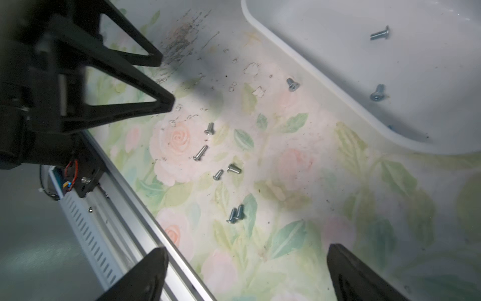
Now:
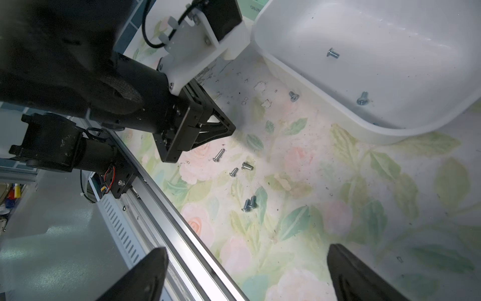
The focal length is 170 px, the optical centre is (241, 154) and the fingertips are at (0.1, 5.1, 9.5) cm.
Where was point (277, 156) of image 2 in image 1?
[269, 159]
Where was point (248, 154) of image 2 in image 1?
[235, 153]
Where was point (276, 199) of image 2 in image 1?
[267, 210]
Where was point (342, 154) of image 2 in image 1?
[348, 161]
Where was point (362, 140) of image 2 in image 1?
[372, 145]
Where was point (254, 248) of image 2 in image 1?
[240, 265]
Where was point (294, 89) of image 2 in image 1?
[293, 75]
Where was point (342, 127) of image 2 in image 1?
[350, 128]
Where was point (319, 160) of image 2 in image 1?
[320, 166]
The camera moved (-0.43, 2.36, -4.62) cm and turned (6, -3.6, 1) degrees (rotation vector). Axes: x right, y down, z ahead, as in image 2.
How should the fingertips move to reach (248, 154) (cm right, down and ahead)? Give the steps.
Match in image 1: (235, 153)
Lens distortion: small
With the camera's turn undone = (235, 153) rotated by (-6, 3.6, -1) degrees = (246, 171)
Parallax in y = 171 - 154 = 17 px
Pixels from centre = 171 - 154 = 17 px
Depth = (focal length * move down - pixels from centre * move ahead) / parallax = (170 * 2.36 - 17 * (-4.62)) / 17 = (401.2 - (-78.54)) / 17 = 479.74 / 17 = 28.2 cm
Right of the camera = (x - centre x) * depth / focal length = (248 - 241) * 28.2 / 170 = 1.2 cm
Down from the camera = (y - centre y) * depth / focal length = (154 - 154) * 28.2 / 170 = 0.0 cm
From the fingertips = (right, down, depth) - fingertips = (1.2, 0.0, 28.2) - (0.1, 5.1, 9.5) = (1.1, -5.1, 18.7) cm
If I closed now, would that point be between the fingertips? no
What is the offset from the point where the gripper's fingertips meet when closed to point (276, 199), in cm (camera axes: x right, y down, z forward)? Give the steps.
Match in image 1: (267, 210)
Lens distortion: small
With the camera's turn undone = (267, 210) rotated by (-6, 3.6, -1) degrees = (281, 231)
Parallax in y = 231 - 199 = 32 px
Pixels from centre = 231 - 154 = 77 px
Depth = (focal length * move down - pixels from centre * move ahead) / parallax = (170 * 2.36 - 77 * (-4.62)) / 32 = (401.2 - (-355.74)) / 32 = 756.94 / 32 = 23.7 cm
Right of the camera ≈ 4.8 cm
Down from the camera ≈ 5.8 cm
From the fingertips = (right, down, depth) - fingertips = (4.8, 5.8, 23.7) - (0.1, 5.1, 9.5) = (4.7, 0.7, 14.2) cm
If I closed now, would that point be between the fingertips? no
